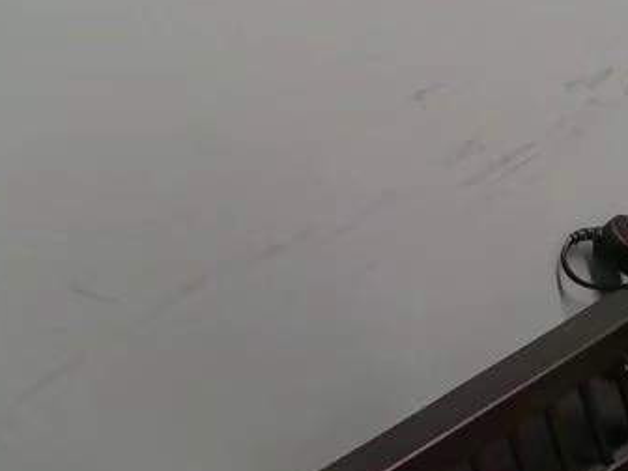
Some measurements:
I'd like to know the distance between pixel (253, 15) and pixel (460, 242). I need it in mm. 185 millimeters or so.
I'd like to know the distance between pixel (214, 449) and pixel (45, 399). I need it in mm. 99 millimeters or so.
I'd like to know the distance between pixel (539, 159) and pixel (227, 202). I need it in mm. 205 millimeters or so.
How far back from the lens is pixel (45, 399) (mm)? I'd estimate 387 millimeters.
